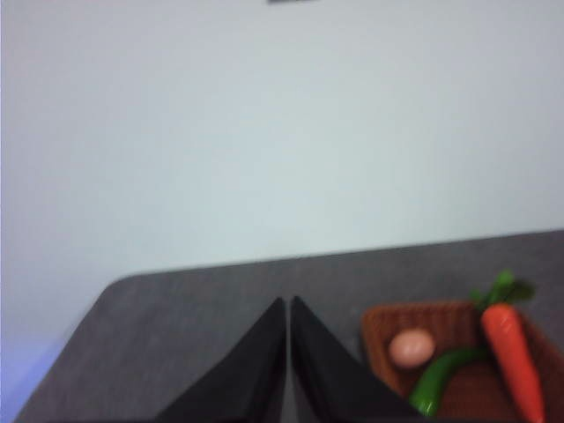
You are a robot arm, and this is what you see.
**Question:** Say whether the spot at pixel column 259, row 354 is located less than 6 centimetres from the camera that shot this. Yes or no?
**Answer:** No.

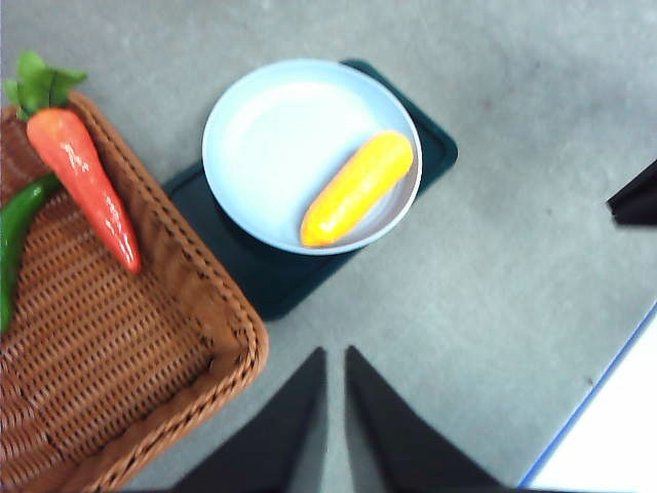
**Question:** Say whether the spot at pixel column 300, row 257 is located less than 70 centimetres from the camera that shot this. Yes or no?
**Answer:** Yes.

